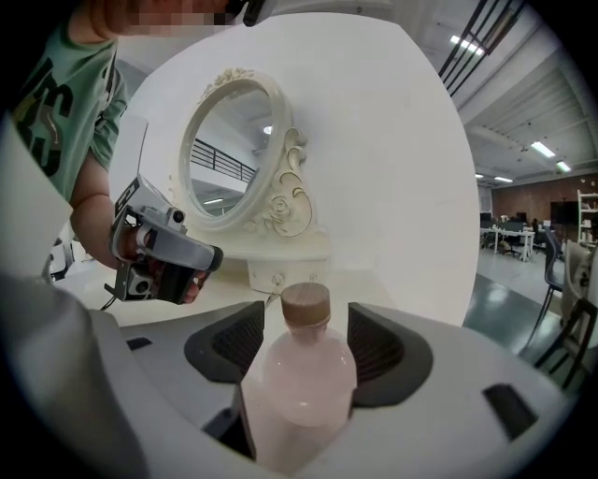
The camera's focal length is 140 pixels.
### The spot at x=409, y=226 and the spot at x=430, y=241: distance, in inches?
3.4 in

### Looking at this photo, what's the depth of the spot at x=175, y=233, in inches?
4.1 in

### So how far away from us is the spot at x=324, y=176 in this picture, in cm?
36.5 cm

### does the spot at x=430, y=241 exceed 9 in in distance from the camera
Yep

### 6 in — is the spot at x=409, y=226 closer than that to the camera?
Nope

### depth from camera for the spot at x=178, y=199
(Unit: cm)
48.0 cm

